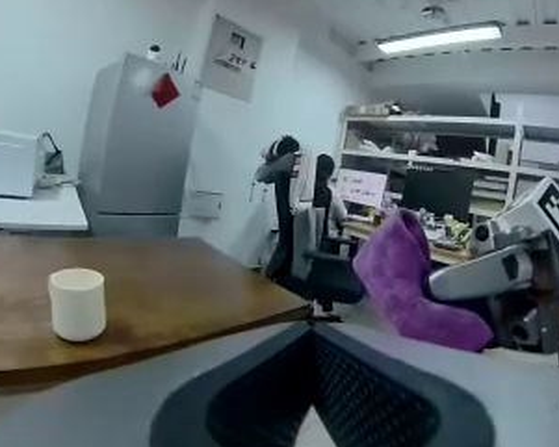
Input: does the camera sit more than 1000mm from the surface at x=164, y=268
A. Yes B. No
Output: B.
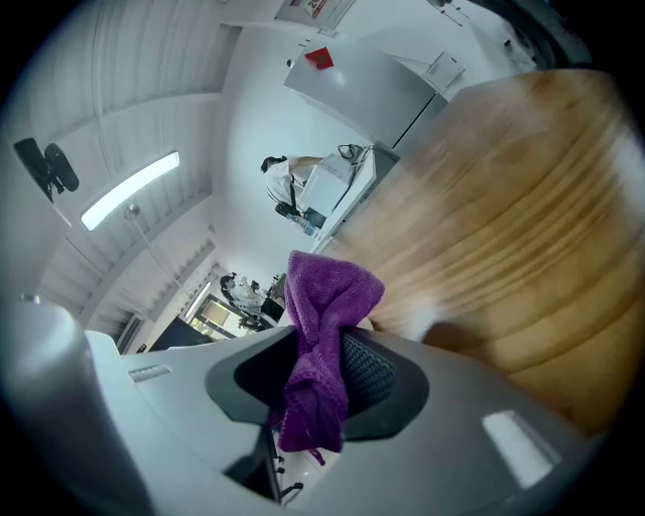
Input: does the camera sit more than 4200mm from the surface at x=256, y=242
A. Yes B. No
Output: B.
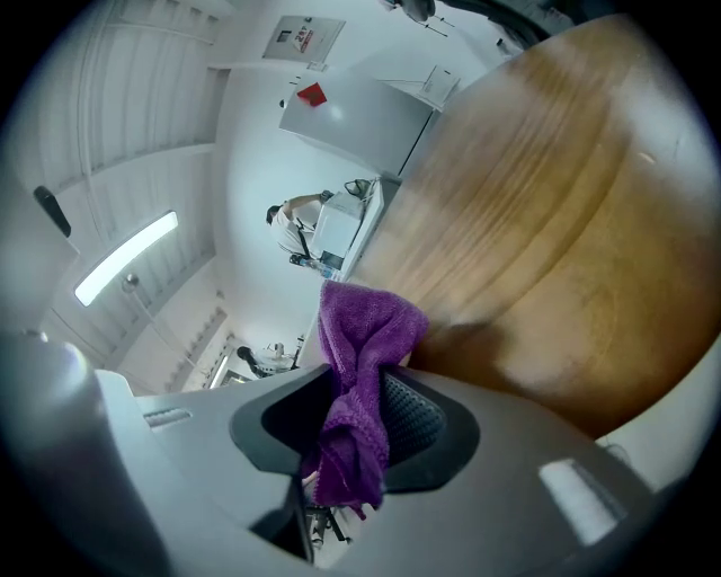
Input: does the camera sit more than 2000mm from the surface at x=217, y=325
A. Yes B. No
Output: A.
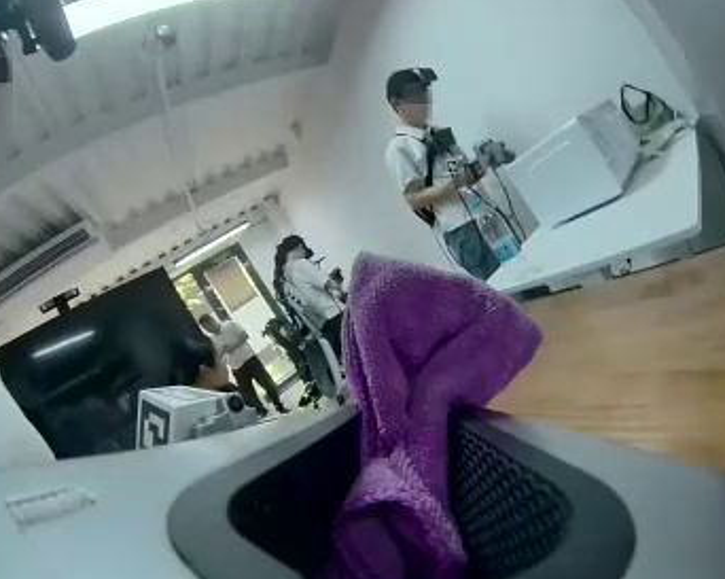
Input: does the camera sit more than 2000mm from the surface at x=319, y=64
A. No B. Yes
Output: B.
